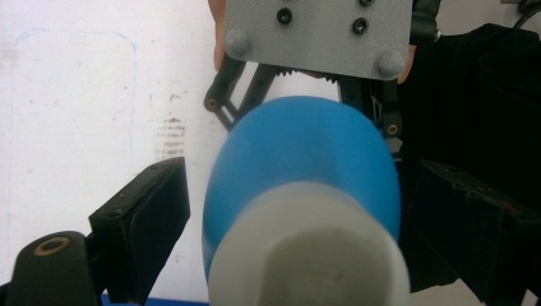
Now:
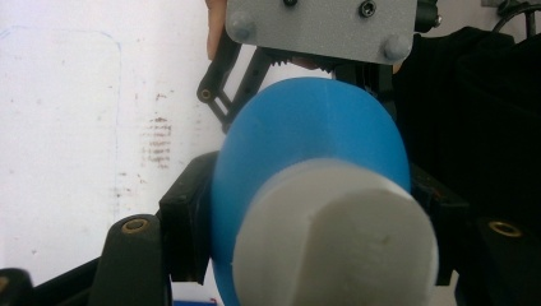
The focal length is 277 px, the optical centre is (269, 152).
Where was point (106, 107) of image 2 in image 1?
[121, 108]
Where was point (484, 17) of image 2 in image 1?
[504, 13]
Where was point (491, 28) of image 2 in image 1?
[512, 25]
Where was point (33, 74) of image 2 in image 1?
[52, 75]
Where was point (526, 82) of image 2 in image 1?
out of view
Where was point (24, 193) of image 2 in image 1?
[42, 192]
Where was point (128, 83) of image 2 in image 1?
[142, 84]
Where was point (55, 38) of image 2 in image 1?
[72, 40]
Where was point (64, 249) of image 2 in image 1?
hidden
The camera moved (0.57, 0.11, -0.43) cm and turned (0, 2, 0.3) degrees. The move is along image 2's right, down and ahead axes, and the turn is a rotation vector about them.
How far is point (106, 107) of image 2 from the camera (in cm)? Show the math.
Match in image 1: (121, 108)
Lens distortion: small
With the camera's turn undone = (121, 108) rotated by (0, -2, -0.3) degrees = (108, 108)
Disparity in x = 108 - 106 = 2 px, too small to triangulate
Depth ≈ 39.0 cm
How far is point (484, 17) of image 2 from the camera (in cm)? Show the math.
Match in image 1: (504, 13)
Lens distortion: small
With the camera's turn undone = (504, 13) rotated by (0, -2, -0.3) degrees = (487, 16)
Disparity in x = 487 - 484 = 3 px, too small to triangulate
Depth ≈ 109.1 cm
